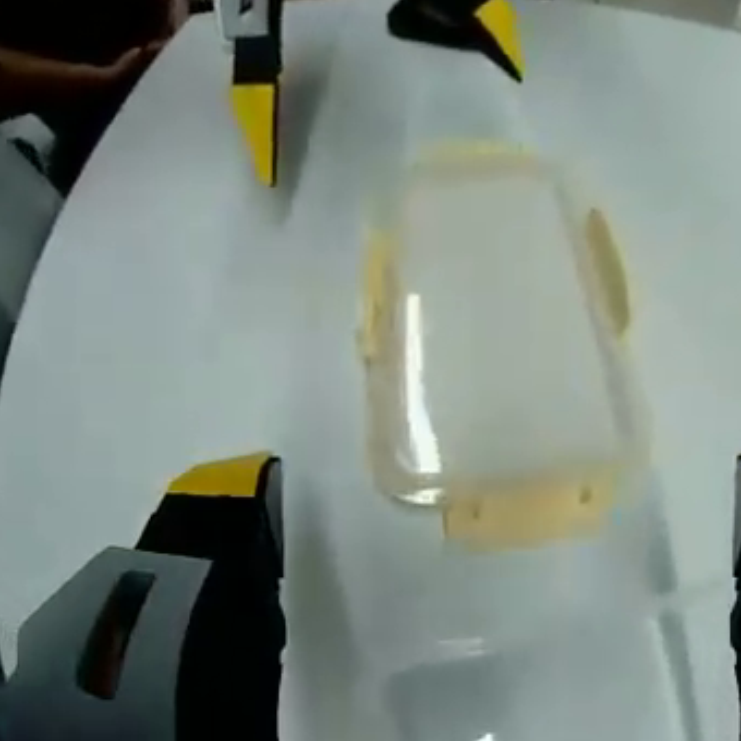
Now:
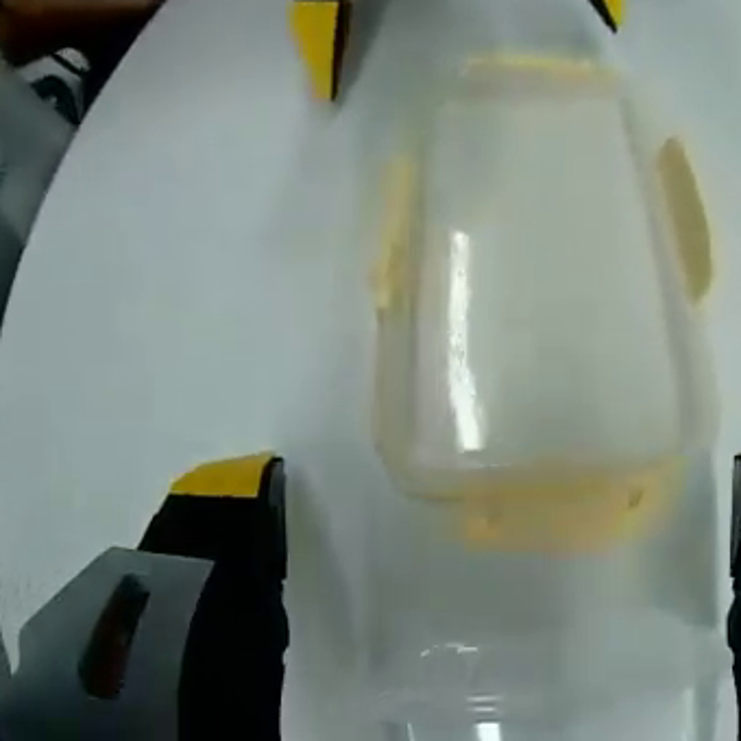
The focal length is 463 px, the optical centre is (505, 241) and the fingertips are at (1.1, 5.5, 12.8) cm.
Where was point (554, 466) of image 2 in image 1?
[517, 471]
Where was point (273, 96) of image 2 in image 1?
[221, 177]
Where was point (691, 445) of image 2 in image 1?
[631, 449]
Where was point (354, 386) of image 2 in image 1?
[335, 423]
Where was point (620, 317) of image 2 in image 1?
[558, 352]
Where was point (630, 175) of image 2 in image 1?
[563, 243]
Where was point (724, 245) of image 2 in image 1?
[642, 289]
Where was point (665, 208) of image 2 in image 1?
[592, 266]
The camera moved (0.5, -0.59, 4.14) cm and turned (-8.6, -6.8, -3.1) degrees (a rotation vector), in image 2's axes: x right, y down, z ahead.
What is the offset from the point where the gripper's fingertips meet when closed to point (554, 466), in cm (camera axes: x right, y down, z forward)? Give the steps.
In image 1: (517, 471)
Lens distortion: large, but it mostly cancels out here
Without the rotation = (517, 471) rotated by (8.6, 6.8, 3.1) degrees = (560, 393)
Shift in y = 393 - 466 = -73 px
Pixels from centre = 393 - 241 = 152 px
Depth = (focal length × move down - pixels from centre × move ahead) / shift = (463 × (-0.59) - 152 × 4.14) / (-73) = (-273.17 - 629.28) / (-73) = -902.45 / (-73) = 12.4 cm
Right of the camera ≈ 1.4 cm
Down from the camera ≈ 6.6 cm
Offset = (right, down, depth) - fingertips = (1.4, 6.6, 12.4) - (1.1, 5.5, 12.8) = (0.3, 1.1, -0.4) cm
Between the fingers? maybe
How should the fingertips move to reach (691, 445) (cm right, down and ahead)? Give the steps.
In image 1: (631, 449)
Lens distortion: large, but it mostly cancels out here
Without the rotation = (631, 449) rotated by (8.6, 6.8, 3.1) degrees = (674, 384)
Shift in y = 384 - 445 = -61 px
Pixels from centre = 384 - 241 = 143 px
Depth = (focal length × move down - pixels from centre × move ahead) / shift = (463 × (-0.59) - 143 × 4.14) / (-61) = (-273.17 - 592.02) / (-61) = -865.19 / (-61) = 14.2 cm
Right of the camera ≈ 6.5 cm
Down from the camera ≈ 7.2 cm
Offset = (right, down, depth) - fingertips = (6.5, 7.2, 14.2) - (1.1, 5.5, 12.8) = (5.4, 1.7, 1.4) cm
Between the fingers? no
